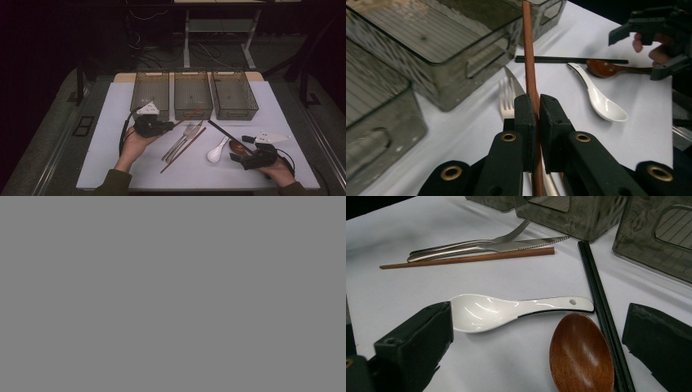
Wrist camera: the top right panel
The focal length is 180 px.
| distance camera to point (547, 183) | 183 mm |
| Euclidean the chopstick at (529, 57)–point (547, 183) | 133 mm |
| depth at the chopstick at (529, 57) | 122 mm |
